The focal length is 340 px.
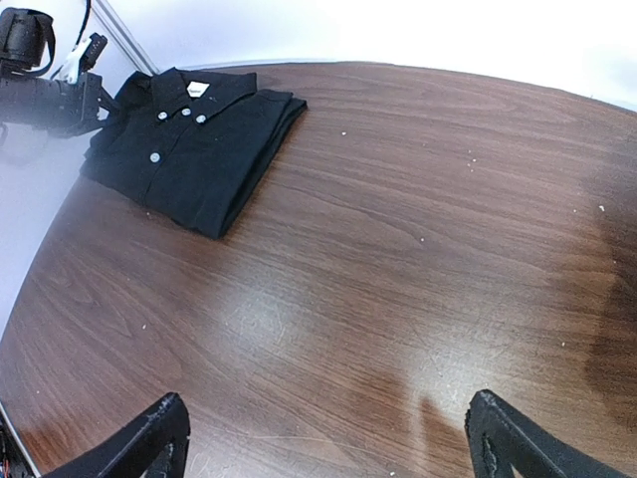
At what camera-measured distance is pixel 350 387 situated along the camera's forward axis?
0.243 m

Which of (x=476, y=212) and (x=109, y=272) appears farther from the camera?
(x=109, y=272)

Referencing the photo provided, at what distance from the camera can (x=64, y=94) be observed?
0.291m

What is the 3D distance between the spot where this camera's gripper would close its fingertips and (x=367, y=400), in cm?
16.2

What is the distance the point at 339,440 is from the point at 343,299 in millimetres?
116

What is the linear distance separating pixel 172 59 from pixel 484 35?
23.20 inches

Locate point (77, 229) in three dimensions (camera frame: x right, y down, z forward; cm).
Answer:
(-39.9, -1.2, 44.7)

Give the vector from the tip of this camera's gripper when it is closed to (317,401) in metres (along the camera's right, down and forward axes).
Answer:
(-0.007, 0.075, 0.152)

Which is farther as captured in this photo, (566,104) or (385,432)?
(566,104)

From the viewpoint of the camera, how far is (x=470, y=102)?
0.336 metres

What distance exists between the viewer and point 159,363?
29.7 cm

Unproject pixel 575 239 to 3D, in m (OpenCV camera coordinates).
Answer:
(0.219, 0.002, 0.237)

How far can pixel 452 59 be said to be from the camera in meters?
0.380

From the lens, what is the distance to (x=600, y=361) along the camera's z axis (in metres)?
0.189

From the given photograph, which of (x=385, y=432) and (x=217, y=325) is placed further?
(x=217, y=325)

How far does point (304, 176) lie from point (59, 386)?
42.2 cm

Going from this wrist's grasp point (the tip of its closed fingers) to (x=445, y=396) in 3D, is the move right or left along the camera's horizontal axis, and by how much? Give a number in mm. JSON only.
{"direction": "right", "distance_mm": 88}

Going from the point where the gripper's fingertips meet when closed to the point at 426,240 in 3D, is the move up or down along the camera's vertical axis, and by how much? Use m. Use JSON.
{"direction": "up", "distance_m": 0.052}

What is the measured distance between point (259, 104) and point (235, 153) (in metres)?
0.077

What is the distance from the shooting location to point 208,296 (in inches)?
12.46

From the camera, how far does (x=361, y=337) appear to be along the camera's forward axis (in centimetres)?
25.9

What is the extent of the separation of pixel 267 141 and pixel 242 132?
0.037 meters

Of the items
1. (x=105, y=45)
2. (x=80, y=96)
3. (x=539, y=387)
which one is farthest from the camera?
(x=105, y=45)

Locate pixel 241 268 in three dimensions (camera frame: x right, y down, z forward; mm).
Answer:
(-80, 30, 320)

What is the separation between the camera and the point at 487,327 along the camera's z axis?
0.764 feet

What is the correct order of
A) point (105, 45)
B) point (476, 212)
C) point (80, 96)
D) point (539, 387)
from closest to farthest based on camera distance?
point (539, 387), point (476, 212), point (80, 96), point (105, 45)

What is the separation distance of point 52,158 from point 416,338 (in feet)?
2.181
